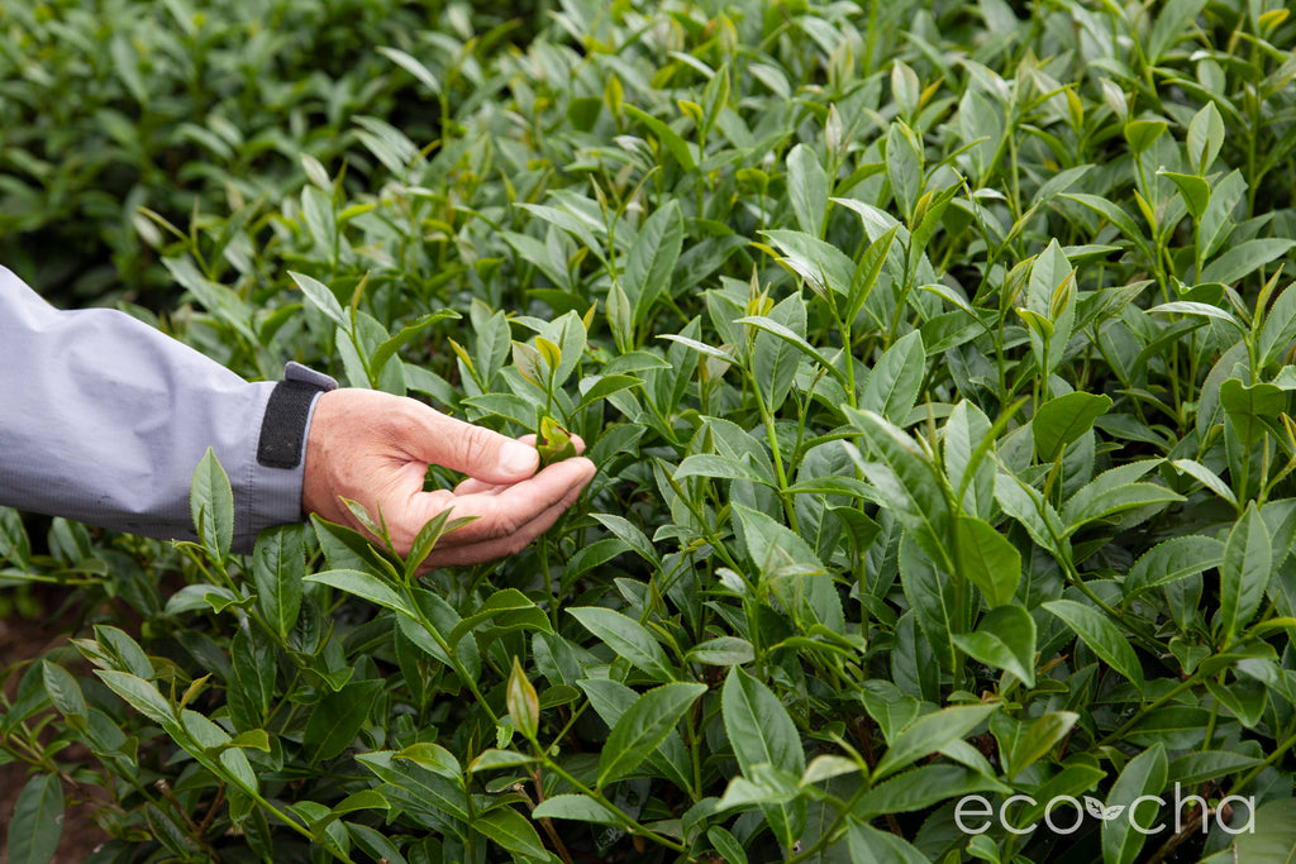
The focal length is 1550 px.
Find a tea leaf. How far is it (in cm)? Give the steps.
Position in the image: (1099, 638)
Edges: (1049, 600), (1142, 677)
Size in the image = sqrt((1142 - 1049)^2 + (677 - 600)^2) = 121 px
Actual size: about 6.4 cm
Depth = focal length * actual size / size in the image = 1550 * 6.4 / 121 = 82.0 cm
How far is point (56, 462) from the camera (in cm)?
103.7
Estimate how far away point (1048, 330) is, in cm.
89.2
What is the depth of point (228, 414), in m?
1.043
